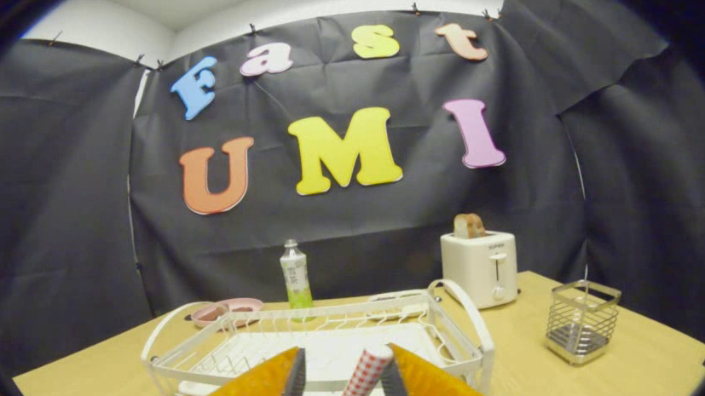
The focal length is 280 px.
Input: Depth reading at the small green bottle at (297, 274)?
Output: Approximately 571 mm
Input: How far back from the lens is the white toaster at (479, 267)?
Output: Approximately 483 mm
Input: Is the white dish rack at (321, 337) set back farther from the camera than the pink dish at (250, 305)? Answer yes or no.
Output: No
Input: Estimate, in the real 3D scene, the distance from the white dish rack at (321, 337) to the white toaster at (479, 267).
Output: Approximately 339 mm
